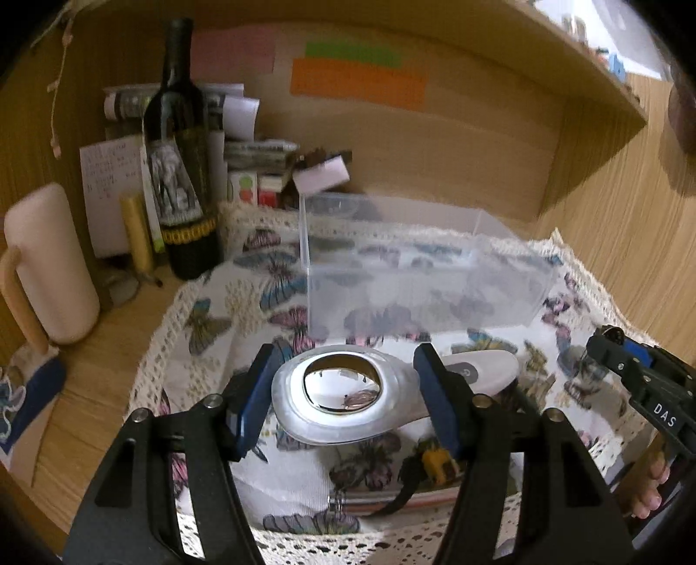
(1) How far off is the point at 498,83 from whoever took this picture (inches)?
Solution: 12 in
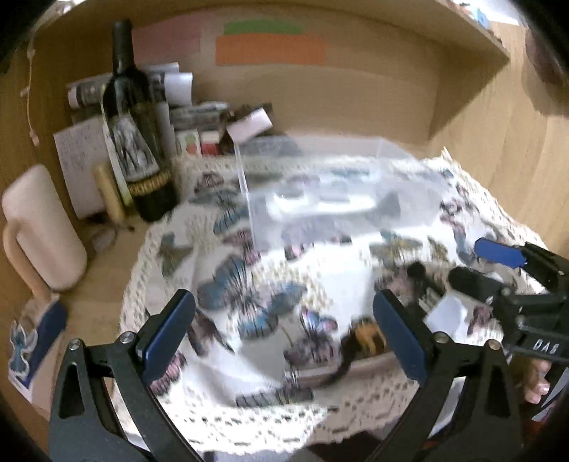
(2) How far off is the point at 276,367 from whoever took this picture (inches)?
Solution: 5 in
